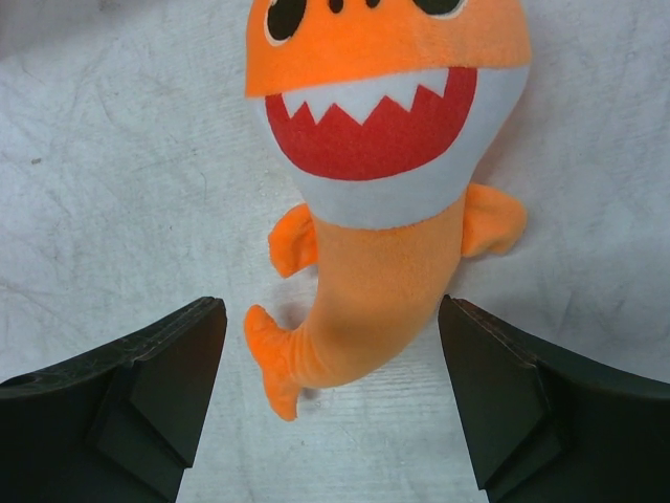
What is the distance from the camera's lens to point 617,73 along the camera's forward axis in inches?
7.67

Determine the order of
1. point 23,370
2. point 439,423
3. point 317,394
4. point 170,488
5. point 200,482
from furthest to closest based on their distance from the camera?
point 23,370 > point 200,482 > point 317,394 > point 439,423 > point 170,488

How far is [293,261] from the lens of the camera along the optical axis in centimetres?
20.9

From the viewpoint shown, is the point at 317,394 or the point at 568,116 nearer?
the point at 568,116

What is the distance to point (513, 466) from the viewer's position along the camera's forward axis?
92 millimetres

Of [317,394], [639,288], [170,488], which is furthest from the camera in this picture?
[317,394]

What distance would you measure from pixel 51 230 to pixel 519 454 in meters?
0.35

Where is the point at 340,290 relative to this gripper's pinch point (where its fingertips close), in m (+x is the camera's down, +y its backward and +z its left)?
(-0.001, -0.032, -0.006)

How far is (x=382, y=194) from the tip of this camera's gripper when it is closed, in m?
0.04

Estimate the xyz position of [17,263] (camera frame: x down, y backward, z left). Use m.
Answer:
(0.011, -0.326, 0.253)

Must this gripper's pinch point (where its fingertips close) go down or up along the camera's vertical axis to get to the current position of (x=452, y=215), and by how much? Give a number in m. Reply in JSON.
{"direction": "up", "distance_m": 0.033}

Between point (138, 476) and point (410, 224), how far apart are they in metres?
0.12

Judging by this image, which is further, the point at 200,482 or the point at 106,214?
the point at 106,214

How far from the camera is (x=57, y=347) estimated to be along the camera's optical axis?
0.31m

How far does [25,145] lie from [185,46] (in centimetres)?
16.2

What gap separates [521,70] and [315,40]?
70 mm

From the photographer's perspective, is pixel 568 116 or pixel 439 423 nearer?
pixel 568 116

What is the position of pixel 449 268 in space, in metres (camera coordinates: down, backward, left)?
(0.008, -0.181, -0.051)

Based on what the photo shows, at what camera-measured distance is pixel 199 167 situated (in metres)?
0.27

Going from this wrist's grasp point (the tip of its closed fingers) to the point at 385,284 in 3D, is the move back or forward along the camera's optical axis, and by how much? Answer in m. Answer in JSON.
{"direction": "forward", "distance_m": 0.025}

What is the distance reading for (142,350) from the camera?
3.64 inches

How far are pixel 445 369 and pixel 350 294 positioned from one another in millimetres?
81

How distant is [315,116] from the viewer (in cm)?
14.4

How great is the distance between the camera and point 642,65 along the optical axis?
19.2 centimetres

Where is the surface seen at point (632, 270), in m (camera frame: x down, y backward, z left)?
(0.010, -0.193, -0.142)

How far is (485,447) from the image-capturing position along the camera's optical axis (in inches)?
4.30

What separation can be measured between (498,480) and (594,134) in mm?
172
